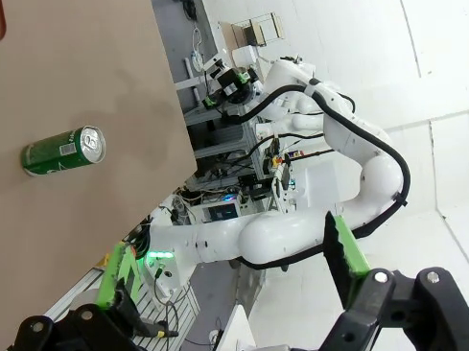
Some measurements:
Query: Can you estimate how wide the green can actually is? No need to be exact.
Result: 5 cm.
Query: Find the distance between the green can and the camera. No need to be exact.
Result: 44 cm.
